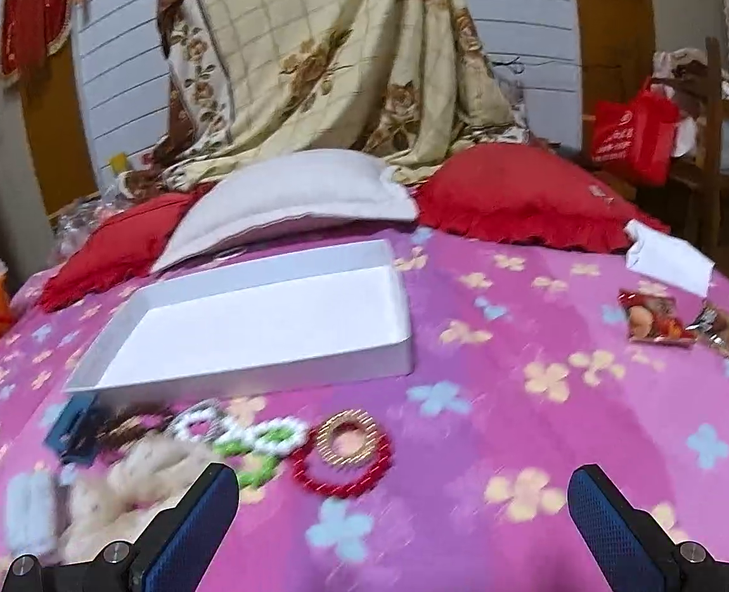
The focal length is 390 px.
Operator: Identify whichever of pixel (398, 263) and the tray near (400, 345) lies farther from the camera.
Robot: Pixel (398, 263) is the farther one.
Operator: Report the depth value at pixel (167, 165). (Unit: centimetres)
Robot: Roughly 107.1 centimetres from the viewpoint.
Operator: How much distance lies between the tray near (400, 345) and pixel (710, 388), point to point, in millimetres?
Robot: My estimate is 261 millimetres.
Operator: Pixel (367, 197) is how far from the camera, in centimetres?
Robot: The camera is 56.2 centimetres from pixel (367, 197).
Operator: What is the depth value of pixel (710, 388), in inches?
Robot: 8.6 inches or so.
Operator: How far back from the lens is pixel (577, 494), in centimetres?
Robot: 9.2 centimetres or so.
